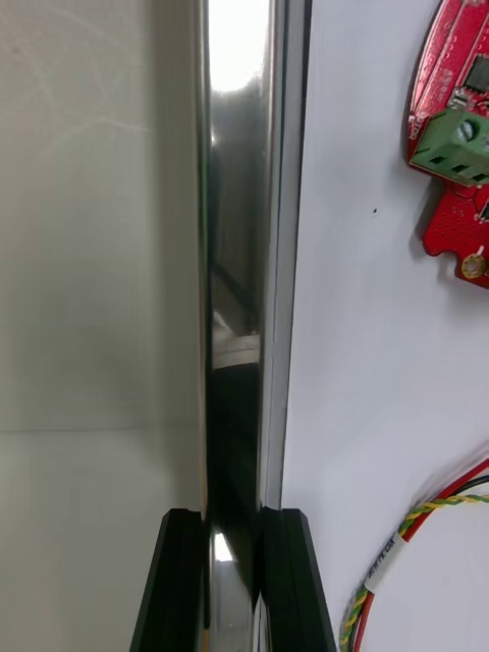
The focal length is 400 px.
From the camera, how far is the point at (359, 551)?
I'd say 147 mm.
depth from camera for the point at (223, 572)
About 90 mm.
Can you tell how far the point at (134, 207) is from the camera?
It's roughly 100 mm from the lens.
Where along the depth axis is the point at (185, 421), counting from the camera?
Around 120 mm.
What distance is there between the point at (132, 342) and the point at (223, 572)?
Close to 61 mm.
